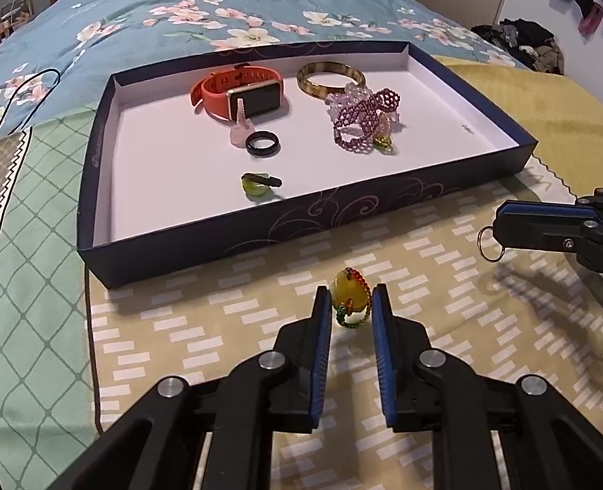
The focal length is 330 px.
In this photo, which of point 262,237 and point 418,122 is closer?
point 262,237

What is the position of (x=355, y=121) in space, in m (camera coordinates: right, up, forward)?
(0.038, 0.088, 0.226)

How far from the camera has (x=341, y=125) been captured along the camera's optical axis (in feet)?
0.745

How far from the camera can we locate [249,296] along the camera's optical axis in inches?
6.04

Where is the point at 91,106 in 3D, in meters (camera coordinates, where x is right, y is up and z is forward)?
(-0.197, 0.117, 0.241)

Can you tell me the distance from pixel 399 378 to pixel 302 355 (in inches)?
1.05

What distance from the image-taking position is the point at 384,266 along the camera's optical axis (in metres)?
0.167

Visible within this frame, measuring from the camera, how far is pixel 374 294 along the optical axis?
11.6 cm

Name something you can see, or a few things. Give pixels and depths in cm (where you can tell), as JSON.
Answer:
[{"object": "orange smartwatch", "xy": [243, 95], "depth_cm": 21.6}, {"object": "blue floral duvet", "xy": [194, 8]}, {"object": "dark blue tray", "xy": [216, 241], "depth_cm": 15.2}, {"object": "green ring", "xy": [257, 185]}, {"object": "yellow beaded pendant", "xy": [350, 295], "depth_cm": 12.6}, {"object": "brown bangle", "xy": [331, 79]}]

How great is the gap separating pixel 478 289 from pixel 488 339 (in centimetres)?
2.9

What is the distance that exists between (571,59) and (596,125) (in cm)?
143.3

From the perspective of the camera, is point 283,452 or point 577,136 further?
point 577,136

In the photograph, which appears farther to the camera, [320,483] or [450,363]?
[320,483]

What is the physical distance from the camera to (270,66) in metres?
0.270

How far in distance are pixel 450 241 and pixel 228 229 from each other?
12.2 centimetres

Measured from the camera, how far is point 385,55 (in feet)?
0.974

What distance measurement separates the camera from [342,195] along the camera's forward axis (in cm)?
15.9

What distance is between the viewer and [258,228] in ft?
0.508
